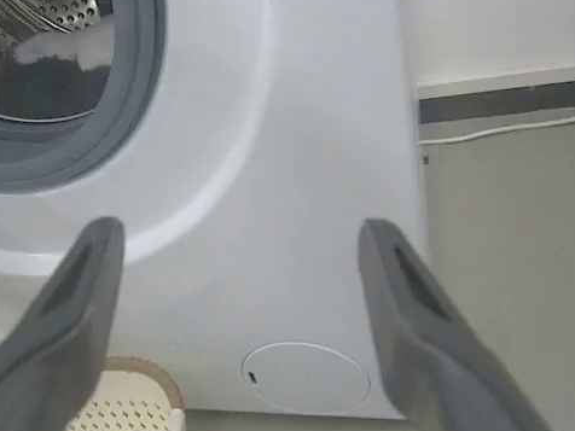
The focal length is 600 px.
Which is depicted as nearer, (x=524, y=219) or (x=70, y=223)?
(x=70, y=223)

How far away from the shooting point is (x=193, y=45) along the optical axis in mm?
355

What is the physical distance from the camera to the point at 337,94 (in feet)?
1.125

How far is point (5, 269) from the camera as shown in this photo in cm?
50.1

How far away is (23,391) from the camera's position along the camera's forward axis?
71 mm

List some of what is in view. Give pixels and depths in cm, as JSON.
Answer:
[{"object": "machine", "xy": [288, 76], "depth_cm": 33.9}]

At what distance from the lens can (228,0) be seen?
1.091 feet

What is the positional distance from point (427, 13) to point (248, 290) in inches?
21.69

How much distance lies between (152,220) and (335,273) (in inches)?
5.64

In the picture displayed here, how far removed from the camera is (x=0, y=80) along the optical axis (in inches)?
21.72

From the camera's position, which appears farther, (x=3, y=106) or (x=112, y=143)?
(x=3, y=106)

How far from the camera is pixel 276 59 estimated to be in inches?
13.12

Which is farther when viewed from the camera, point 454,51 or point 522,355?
point 454,51

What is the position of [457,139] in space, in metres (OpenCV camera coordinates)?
(0.249, -0.114, 0.914)

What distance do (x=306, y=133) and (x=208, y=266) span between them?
0.146 meters

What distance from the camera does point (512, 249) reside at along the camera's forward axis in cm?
72.9

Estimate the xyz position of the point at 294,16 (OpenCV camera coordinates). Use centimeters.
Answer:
(0.3, -10.6, 31.5)

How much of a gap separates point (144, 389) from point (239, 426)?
141 millimetres
